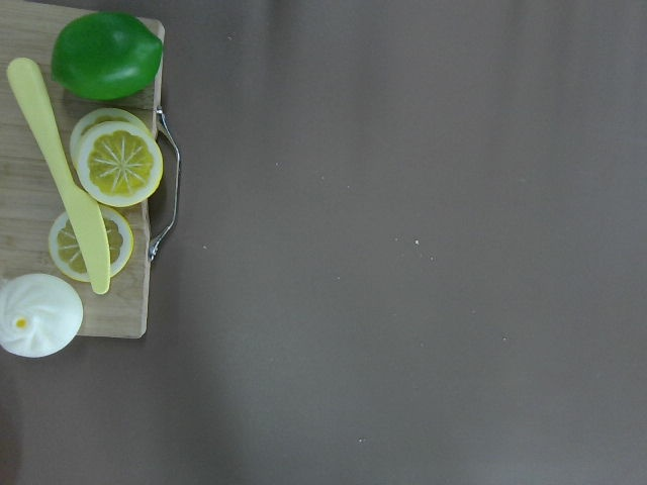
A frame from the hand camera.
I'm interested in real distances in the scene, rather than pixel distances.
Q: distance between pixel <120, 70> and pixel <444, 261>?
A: 289 mm
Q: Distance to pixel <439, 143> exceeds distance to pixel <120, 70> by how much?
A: 96 mm
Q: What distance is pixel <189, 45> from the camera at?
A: 359 mm
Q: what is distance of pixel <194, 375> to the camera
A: 388 mm
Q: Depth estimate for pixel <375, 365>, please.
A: 411 mm
